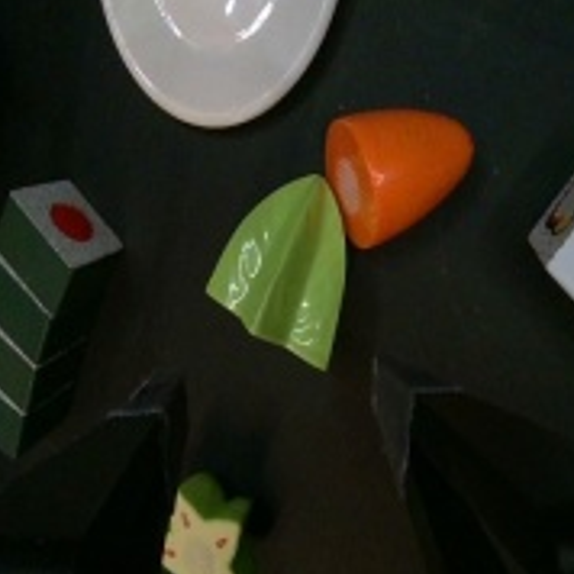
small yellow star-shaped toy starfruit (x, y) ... 204,553
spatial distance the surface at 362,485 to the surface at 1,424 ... 0.17 m
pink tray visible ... no
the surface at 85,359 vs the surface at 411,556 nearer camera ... the surface at 411,556
